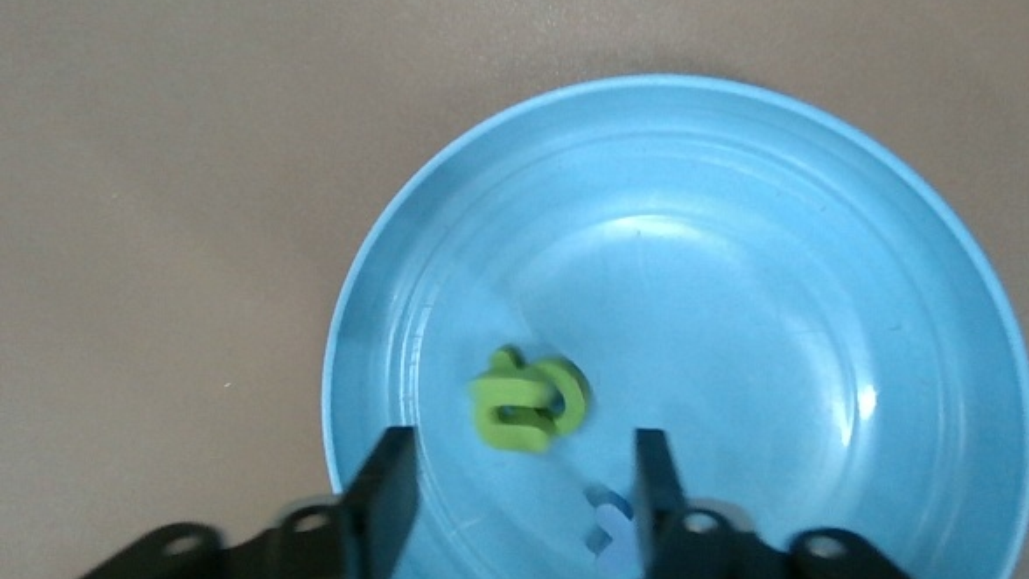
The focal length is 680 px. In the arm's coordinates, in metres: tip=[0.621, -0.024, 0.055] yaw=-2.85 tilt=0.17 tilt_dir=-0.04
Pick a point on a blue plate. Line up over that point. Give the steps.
Blue plate: at (760, 289)
Going straight down, the gripper lands at: (556, 427)
Offset right in the image ≈ 0.062 m
Offset up in the image ≈ 0.042 m
Image right, in the arm's axes = (cos(yaw), sin(yaw)) = (cos(-2.85), sin(-2.85)) = (-0.958, -0.287)
Image up, in the arm's axes = (-sin(yaw), cos(yaw)) = (0.287, -0.958)
Move = offset right · image right + offset up · image up = 0.062 · (-0.958, -0.287) + 0.042 · (0.287, -0.958) = (-0.047, -0.058) m
Target = tip + move = (0.621, -0.024) + (-0.047, -0.058) = (0.574, -0.082) m
Length of the move = √((-0.047)² + (-0.058)²) = 0.075 m
Lined up already (within 0.02 m)? 0.075 ≥ 0.02, so no
